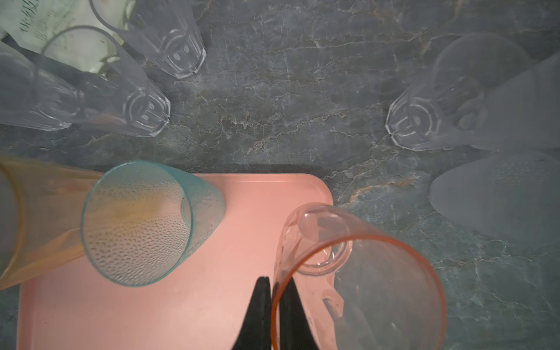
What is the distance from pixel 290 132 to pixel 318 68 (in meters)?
0.09

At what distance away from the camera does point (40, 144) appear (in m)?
0.27

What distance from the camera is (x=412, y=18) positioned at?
0.26m

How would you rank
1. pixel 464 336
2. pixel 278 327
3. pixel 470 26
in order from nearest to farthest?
1. pixel 278 327
2. pixel 464 336
3. pixel 470 26

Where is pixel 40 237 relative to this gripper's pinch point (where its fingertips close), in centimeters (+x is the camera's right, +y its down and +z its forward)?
(-14.0, -1.5, 2.4)

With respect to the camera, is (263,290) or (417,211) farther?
(417,211)

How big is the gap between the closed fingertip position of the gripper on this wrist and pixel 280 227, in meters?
0.15

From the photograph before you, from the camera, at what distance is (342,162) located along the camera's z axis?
0.25 m

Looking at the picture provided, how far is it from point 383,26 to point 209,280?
376 mm

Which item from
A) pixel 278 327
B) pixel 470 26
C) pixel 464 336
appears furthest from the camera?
pixel 470 26

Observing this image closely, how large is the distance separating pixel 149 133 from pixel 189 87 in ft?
0.25

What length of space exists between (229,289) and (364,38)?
345 millimetres

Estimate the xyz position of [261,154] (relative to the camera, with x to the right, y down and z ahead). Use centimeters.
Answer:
(-1.6, -2.3, 25.2)

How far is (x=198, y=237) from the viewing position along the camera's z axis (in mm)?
143

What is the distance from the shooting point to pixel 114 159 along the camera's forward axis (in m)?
0.26

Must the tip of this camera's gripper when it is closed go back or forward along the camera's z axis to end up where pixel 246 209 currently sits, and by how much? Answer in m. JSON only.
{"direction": "forward", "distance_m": 0.150}

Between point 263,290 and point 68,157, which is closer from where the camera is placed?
point 263,290

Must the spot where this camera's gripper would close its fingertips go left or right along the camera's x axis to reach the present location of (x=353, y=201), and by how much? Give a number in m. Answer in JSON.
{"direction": "right", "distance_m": 0.099}

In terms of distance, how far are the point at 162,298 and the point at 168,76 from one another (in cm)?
26.9

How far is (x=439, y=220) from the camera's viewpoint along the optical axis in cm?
23.7

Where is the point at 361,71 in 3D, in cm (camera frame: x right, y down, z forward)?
(11.4, -12.4, 25.4)

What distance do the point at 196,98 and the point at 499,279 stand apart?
1.391 ft

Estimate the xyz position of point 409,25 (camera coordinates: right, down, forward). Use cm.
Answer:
(17.7, -18.1, 25.5)

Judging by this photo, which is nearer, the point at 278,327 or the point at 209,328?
the point at 278,327

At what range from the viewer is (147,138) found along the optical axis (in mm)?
261

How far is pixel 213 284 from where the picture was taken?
0.788 feet

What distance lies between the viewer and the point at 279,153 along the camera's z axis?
25.1 cm
